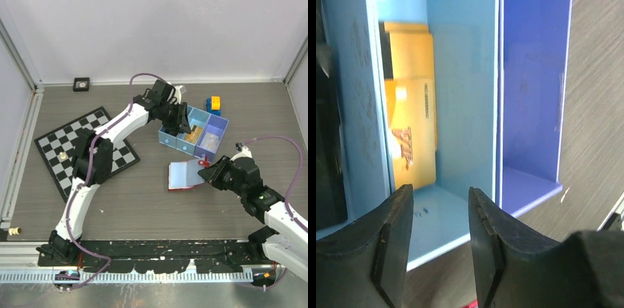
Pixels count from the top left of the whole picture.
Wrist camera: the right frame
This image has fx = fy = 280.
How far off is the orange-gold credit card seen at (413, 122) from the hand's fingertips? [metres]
0.074 m

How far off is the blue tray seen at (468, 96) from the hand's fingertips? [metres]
0.069 m

